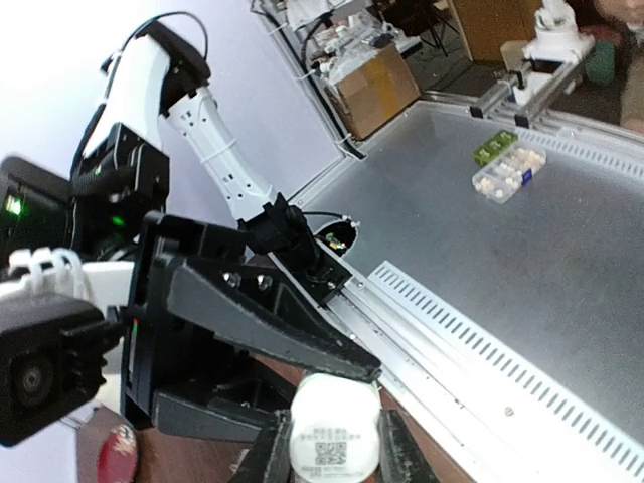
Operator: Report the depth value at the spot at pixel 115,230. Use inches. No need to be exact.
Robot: I'd estimate 8 in.
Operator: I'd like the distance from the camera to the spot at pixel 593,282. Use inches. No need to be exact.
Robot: 12 in, roughly.
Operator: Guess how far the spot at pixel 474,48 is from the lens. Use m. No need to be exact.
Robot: Maybe 2.28 m.
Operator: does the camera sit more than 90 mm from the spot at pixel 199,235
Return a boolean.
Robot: True
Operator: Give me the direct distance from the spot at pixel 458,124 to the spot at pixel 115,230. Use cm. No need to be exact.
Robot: Best guess: 66 cm.
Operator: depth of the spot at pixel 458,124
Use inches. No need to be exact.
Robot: Depth: 25 in.
